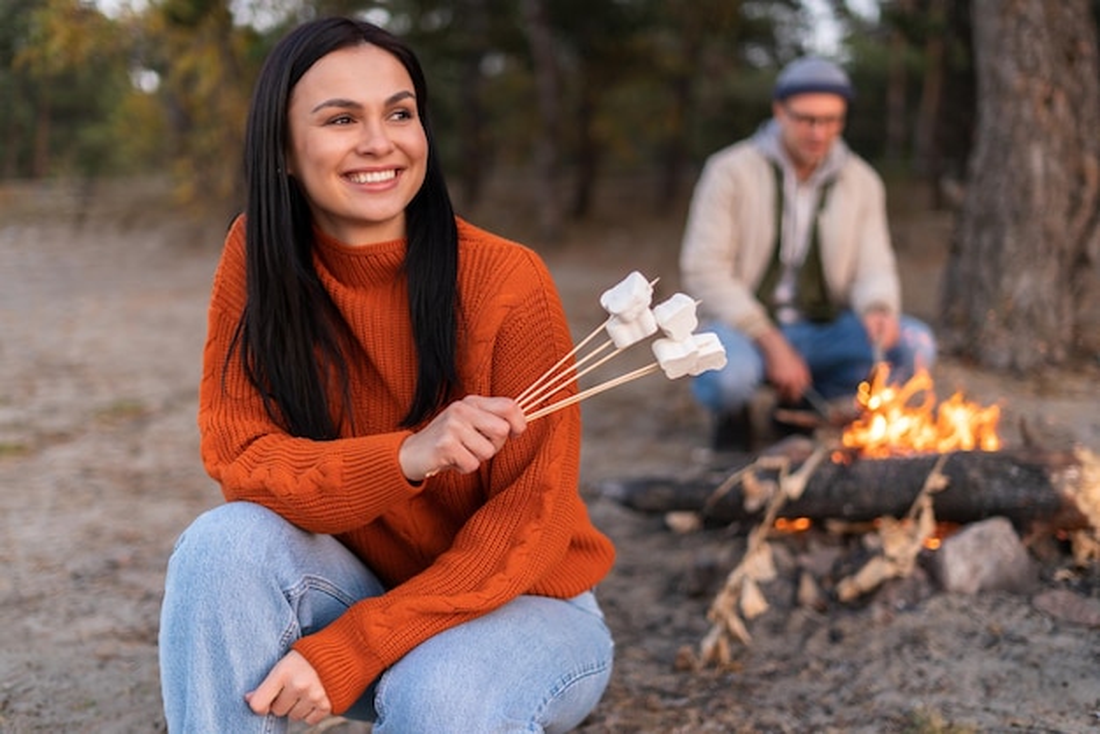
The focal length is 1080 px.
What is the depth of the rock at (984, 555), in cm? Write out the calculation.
Edge pixels: (931, 567), (1035, 567)
Physical size ≈ 28.8 cm
Size in the image = 1035 − 931 = 104 px
Depth = focal length × physical size / size in the image = 1080 × 28.8 / 104 = 299.1 cm
